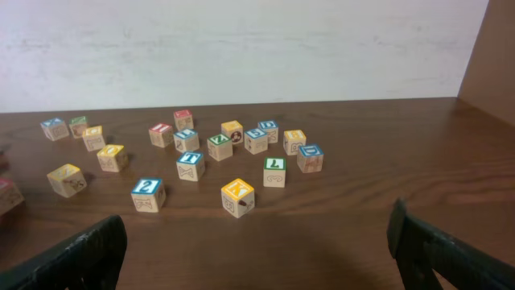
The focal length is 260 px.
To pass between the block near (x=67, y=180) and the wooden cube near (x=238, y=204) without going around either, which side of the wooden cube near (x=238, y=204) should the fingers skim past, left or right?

left

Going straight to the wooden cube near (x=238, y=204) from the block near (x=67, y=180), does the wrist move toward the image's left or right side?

right

